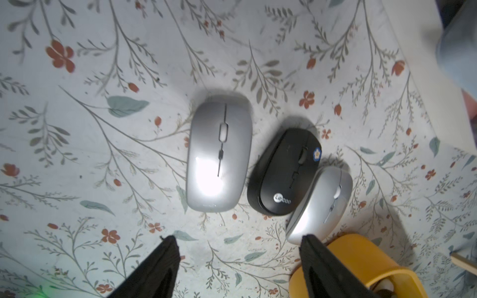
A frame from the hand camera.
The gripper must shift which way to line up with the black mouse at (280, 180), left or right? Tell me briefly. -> From what I can see, right.
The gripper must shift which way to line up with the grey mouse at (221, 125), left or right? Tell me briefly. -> From what I can see, left.
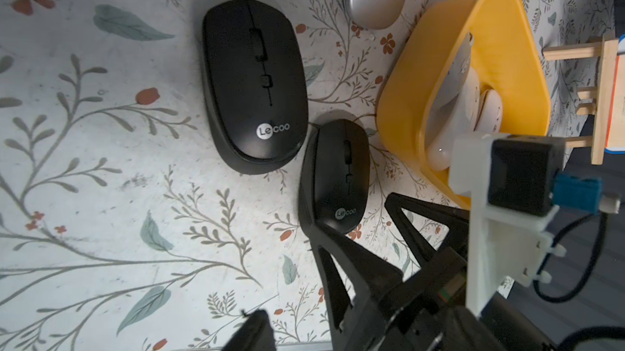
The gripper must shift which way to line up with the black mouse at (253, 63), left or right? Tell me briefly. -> From what I can see, left.
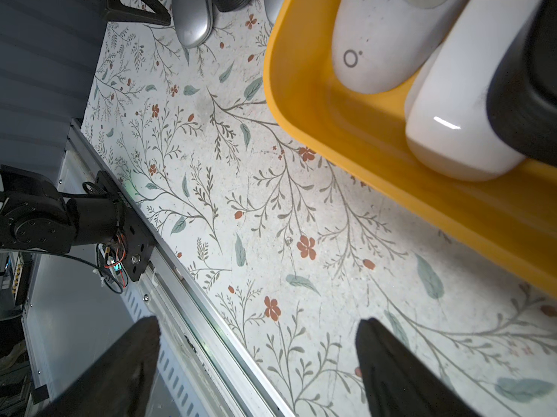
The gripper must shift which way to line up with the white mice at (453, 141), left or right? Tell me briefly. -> From what I can see, right.
